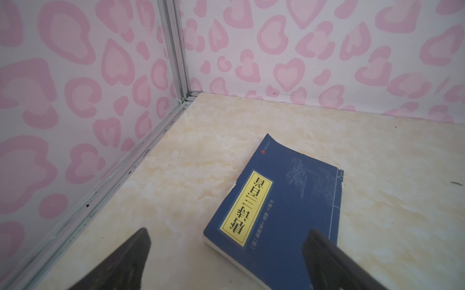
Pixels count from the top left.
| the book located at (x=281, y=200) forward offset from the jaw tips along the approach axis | 9 centimetres |
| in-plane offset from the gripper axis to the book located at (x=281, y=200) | right 7 centimetres, down 7 centimetres |
